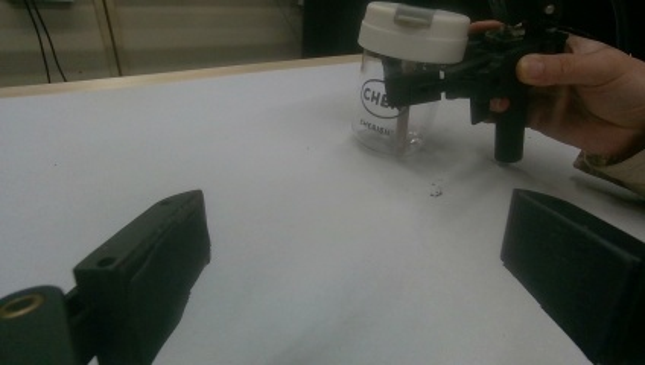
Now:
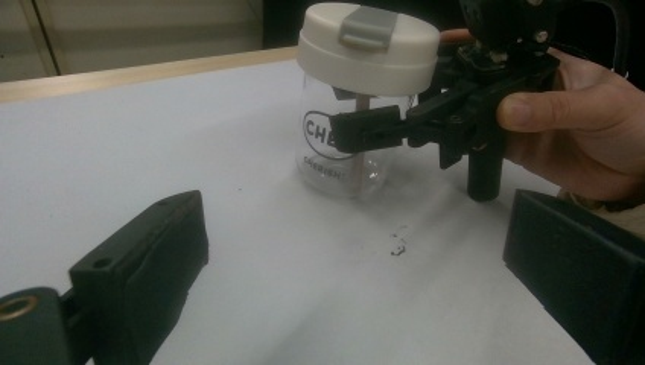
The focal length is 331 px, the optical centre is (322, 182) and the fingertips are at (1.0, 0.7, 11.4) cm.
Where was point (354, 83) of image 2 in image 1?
[404, 52]
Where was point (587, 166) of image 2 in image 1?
[594, 123]
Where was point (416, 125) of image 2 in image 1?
[452, 80]
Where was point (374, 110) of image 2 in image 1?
[419, 72]
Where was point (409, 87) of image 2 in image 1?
[446, 56]
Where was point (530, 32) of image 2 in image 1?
[540, 7]
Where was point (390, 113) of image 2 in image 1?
[431, 72]
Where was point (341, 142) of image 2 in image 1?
[393, 95]
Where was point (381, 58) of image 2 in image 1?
[424, 33]
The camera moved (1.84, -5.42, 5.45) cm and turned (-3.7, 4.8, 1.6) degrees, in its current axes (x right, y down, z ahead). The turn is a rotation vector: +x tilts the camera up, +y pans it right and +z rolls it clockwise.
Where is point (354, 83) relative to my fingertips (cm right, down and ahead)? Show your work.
Match in image 1: (404, 52)
Lens distortion: small
With the camera's turn undone = (404, 52) rotated by (3.7, -4.8, -1.6) degrees = (373, 27)
Shift in y = 27 - 83 = -56 px
Pixels from centre = 27 - 182 = -155 px
Depth = (focal length · move down - pixels from centre · move ahead) / shift = (331 · (-5.42) - (-155) · 5.45) / (-56) = (-1794.02 - (-844.75)) / (-56) = -949.27 / (-56) = 17.0 cm
Right of the camera = (x - centre x) · depth / focal length = (354 - 322) · 17.0 / 331 = 1.6 cm
Down from the camera = (y - centre y) · depth / focal length = (83 - 182) · 17.0 / 331 = -5.1 cm
From the fingertips = (right, down, depth) - fingertips = (1.6, -5.1, 17.0) - (1.0, 0.7, 11.4) = (0.6, -5.8, 5.6) cm
Between the fingers? no
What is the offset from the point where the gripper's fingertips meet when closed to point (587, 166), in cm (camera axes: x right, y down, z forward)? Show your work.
Match in image 1: (594, 123)
Lens distortion: small
With the camera's turn undone = (594, 123) rotated by (3.7, -4.8, -1.6) degrees = (552, 98)
Shift in y = 98 - 166 = -68 px
Pixels from centre = 98 - 182 = -84 px
Depth = (focal length · move down - pixels from centre · move ahead) / shift = (331 · (-5.42) - (-84) · 5.45) / (-68) = (-1794.02 - (-457.8)) / (-68) = -1336.22 / (-68) = 19.7 cm
Right of the camera ≈ 16.0 cm
Down from the camera ≈ -1.0 cm
From the fingertips = (right, down, depth) - fingertips = (16.0, -1.0, 19.7) - (1.0, 0.7, 11.4) = (15.0, -1.7, 8.3) cm
Between the fingers? no
